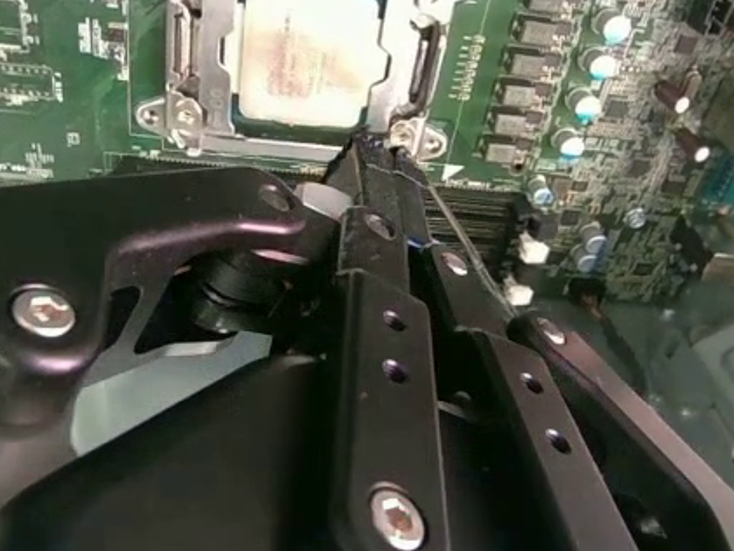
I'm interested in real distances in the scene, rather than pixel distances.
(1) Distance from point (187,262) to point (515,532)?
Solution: They're about 5.9 cm apart.
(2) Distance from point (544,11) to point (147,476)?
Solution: They're about 18.7 cm apart.
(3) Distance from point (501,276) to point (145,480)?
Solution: They're about 20.9 cm apart.
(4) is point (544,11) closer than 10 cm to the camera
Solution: No.
